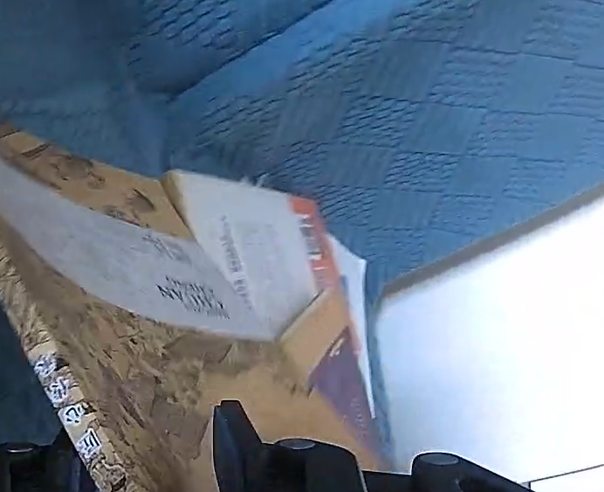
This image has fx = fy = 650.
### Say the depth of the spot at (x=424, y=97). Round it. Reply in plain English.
The distance from the camera to the spot at (x=424, y=97) is 0.49 m.

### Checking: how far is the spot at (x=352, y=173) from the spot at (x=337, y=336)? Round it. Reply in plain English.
The direct distance between the spot at (x=352, y=173) and the spot at (x=337, y=336) works out to 0.14 m.

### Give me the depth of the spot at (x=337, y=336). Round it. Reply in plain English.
From where the picture was taken, the spot at (x=337, y=336) is about 0.52 m away.

